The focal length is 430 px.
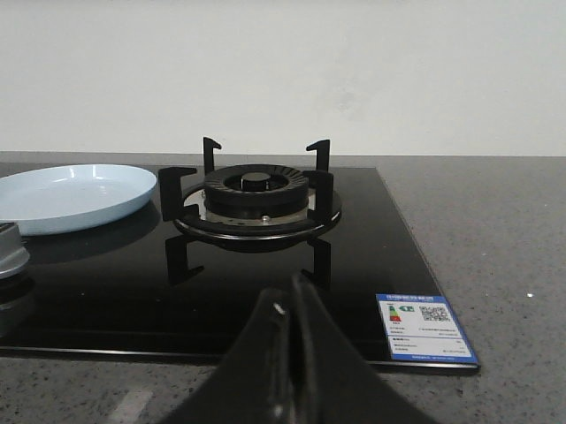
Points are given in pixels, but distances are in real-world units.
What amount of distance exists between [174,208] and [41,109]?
0.469 metres

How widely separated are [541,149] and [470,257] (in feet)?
1.455

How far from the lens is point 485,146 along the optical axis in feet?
2.327

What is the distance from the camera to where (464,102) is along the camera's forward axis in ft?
2.248

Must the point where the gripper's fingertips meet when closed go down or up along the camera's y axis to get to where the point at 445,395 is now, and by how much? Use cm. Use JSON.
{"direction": "down", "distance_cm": 6.7}

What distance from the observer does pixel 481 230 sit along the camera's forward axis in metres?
0.426

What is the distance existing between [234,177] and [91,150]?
0.395 m

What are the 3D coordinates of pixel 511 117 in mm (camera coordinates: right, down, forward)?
(363, -133, 690)

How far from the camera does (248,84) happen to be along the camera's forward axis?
694 mm

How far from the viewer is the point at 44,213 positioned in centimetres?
45.1

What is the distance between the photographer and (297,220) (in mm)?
410

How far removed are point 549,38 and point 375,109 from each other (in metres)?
0.267

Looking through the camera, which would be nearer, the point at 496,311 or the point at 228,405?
the point at 228,405

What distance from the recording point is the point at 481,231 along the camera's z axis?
421mm

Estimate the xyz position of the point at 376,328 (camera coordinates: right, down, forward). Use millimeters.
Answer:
(58, 77, 265)

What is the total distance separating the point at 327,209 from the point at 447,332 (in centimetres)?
16.4

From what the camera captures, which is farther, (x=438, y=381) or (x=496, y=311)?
(x=496, y=311)

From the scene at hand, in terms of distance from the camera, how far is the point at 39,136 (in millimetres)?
746

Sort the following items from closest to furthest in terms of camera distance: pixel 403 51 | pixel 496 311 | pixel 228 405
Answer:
pixel 228 405
pixel 496 311
pixel 403 51

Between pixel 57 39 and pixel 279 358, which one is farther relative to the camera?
pixel 57 39

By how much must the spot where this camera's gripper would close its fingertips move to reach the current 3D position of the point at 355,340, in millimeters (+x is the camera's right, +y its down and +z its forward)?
(41, 49, 138)

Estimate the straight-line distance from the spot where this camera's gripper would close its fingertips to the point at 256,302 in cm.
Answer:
18.0

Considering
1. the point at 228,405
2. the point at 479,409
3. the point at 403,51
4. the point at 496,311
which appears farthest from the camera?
the point at 403,51

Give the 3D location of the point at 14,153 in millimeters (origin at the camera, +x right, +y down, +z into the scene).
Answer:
(-448, -82, 741)

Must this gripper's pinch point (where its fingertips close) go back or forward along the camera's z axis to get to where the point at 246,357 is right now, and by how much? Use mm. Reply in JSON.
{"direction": "back", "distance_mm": 36}

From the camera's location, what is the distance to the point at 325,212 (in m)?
0.399

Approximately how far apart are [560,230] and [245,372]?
0.444 meters
